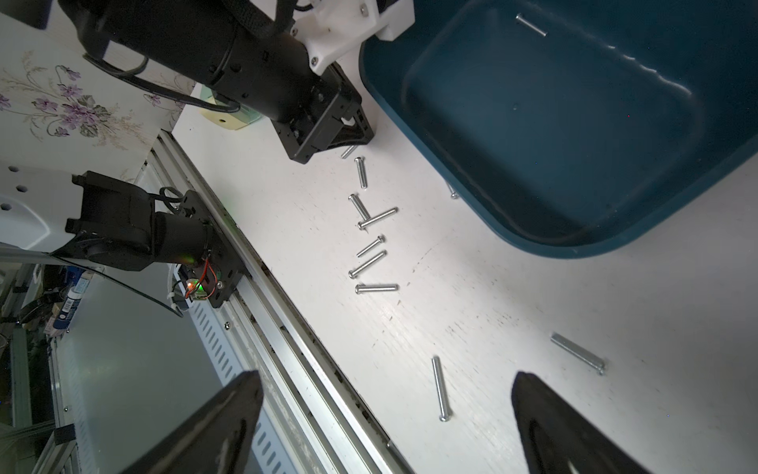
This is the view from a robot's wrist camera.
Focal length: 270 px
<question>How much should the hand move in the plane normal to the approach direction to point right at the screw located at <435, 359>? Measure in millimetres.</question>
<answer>The gripper should go 45 millimetres to the right and 98 millimetres down.</answer>
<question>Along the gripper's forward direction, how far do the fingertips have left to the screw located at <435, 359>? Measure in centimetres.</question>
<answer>Approximately 9.4 centimetres.</answer>
